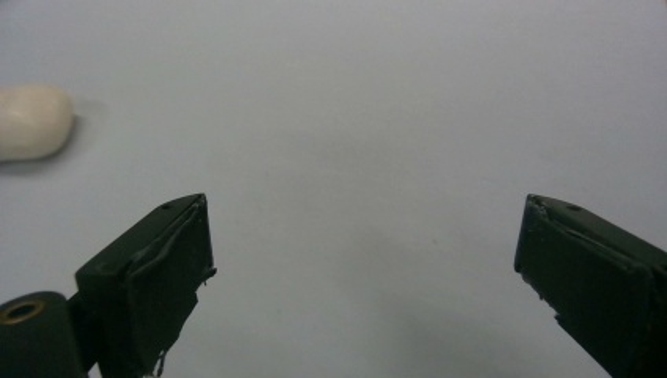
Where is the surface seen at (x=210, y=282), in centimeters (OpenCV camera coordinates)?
(-5.4, 4.2, 15.1)

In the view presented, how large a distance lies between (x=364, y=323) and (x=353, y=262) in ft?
0.086

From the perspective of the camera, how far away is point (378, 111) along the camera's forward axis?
20.3cm

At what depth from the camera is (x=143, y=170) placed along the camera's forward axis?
7.45 inches

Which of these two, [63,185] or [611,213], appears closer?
[611,213]

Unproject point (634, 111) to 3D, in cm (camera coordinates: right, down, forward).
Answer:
(17.1, -4.4, 19.2)

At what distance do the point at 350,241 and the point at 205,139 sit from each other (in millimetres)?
107

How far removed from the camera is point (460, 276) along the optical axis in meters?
0.146

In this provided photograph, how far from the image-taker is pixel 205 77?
232 millimetres

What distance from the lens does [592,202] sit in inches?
6.39

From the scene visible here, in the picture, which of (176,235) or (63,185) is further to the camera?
(63,185)

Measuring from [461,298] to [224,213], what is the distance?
0.381 ft

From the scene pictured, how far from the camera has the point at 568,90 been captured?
0.669 ft

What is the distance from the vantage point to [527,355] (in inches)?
5.08

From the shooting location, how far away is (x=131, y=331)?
0.062 meters
